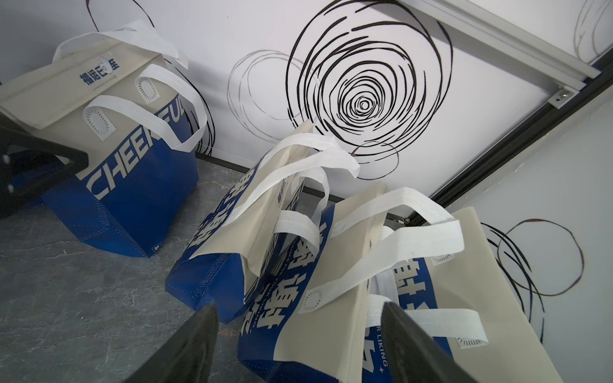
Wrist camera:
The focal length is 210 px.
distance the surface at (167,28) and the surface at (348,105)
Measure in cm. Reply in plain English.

The direct distance between the surface at (167,28) and the surface at (348,105) works out to 36.6 cm.

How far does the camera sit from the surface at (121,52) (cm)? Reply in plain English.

The camera sees the surface at (121,52) at a depth of 24.7 cm.

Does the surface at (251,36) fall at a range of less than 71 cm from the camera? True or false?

True.

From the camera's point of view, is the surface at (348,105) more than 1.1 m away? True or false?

False.

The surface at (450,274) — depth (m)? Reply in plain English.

The surface at (450,274) lies at roughly 0.273 m from the camera.

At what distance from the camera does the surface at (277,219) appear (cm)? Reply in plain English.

From where the picture was taken, the surface at (277,219) is about 21.5 cm away.

